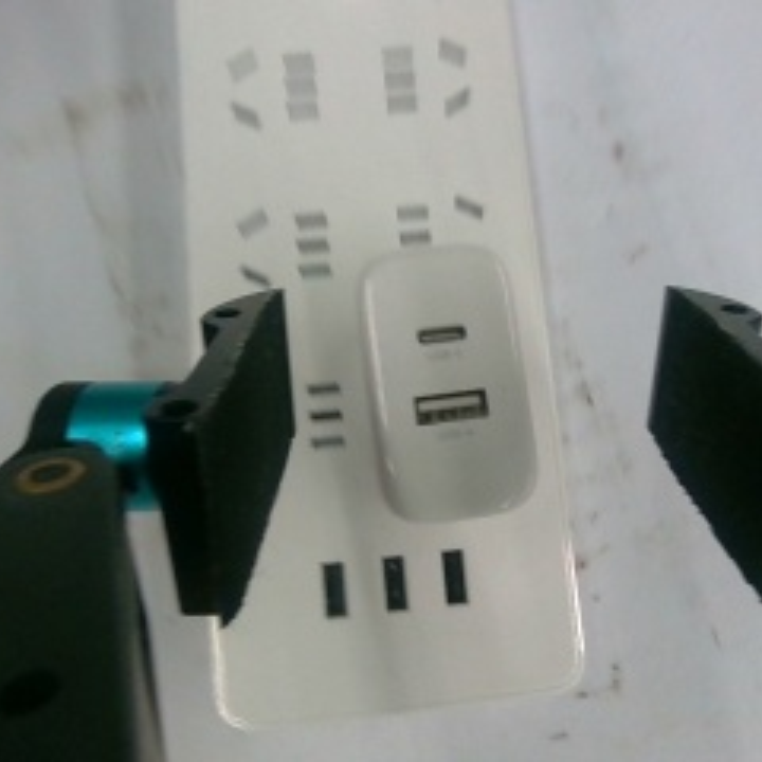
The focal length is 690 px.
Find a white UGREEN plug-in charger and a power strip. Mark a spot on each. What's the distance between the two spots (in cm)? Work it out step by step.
White UGREEN plug-in charger: pixel (439, 325), depth ≈ 16.9 cm
Power strip: pixel (360, 182), depth ≈ 17.3 cm
Gap across the image ≈ 4.1 cm
Depth gap = 17.3 - 16.9 = 0.4 cm
Distance = √(gap across the image² + depth gap²) = √(4.1² + 0.4²) = 4.1 cm
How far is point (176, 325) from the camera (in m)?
0.195
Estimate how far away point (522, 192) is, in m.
0.174
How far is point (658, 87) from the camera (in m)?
0.212
